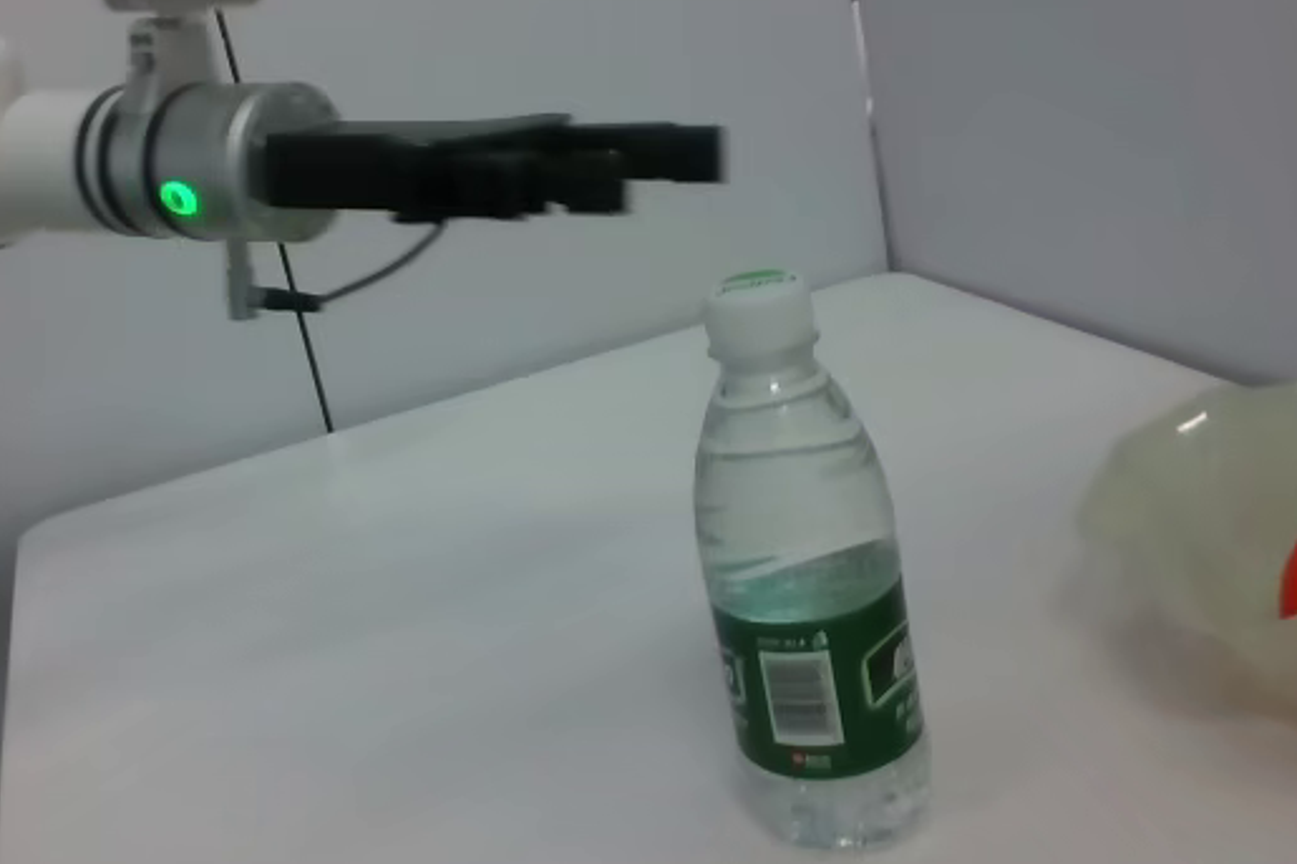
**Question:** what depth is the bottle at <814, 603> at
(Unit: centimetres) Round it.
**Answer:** 44

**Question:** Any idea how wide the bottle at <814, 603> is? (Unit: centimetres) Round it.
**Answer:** 6

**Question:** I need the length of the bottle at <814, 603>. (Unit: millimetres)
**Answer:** 178

